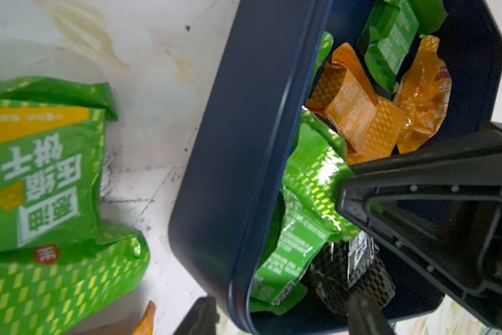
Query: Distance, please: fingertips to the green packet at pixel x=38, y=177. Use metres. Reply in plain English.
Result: Straight-line range from the fingertips to the green packet at pixel x=38, y=177: 0.08 metres.
